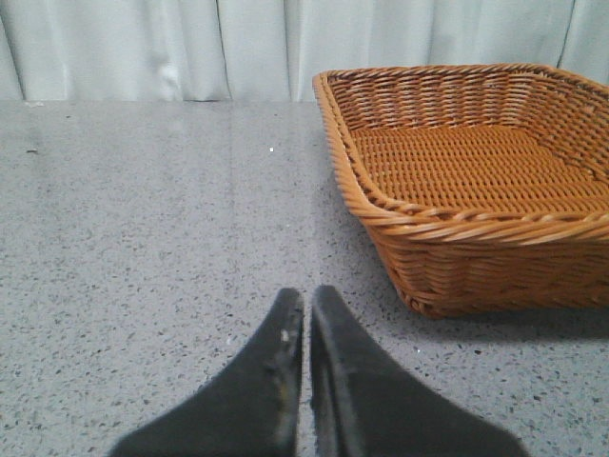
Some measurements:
[INFO] distance from camera to the spot at pixel (147, 225): 32 centimetres
[INFO] lens-to-spot at pixel (29, 409) distance: 18 centimetres
[INFO] proximity winner the spot at pixel (22, 48) vs the spot at pixel (223, 380): the spot at pixel (223, 380)
